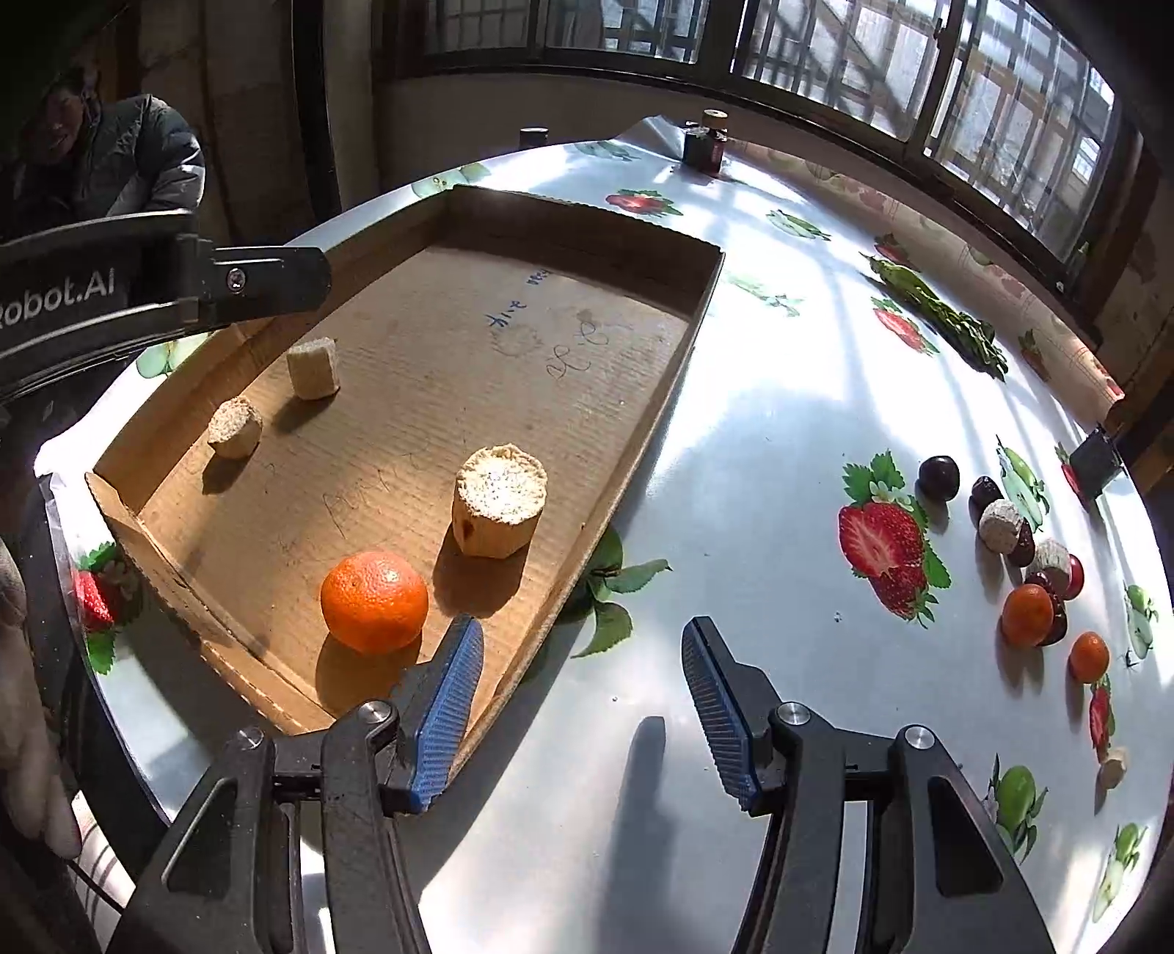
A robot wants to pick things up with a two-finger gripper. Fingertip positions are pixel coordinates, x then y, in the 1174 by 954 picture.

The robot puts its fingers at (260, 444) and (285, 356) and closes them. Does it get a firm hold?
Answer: No

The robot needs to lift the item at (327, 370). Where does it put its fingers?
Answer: [[285, 432], [350, 335]]

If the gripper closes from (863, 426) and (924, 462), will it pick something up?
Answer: No

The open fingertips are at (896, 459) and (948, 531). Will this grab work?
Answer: No

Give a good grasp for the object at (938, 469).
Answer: [[907, 451], [958, 520]]

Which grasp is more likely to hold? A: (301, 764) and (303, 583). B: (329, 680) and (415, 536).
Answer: B

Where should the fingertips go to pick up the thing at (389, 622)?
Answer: [[324, 672], [444, 558]]

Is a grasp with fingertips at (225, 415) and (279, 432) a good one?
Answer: Yes

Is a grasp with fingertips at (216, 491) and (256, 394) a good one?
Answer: Yes

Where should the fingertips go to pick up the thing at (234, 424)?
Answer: [[201, 473], [279, 407]]

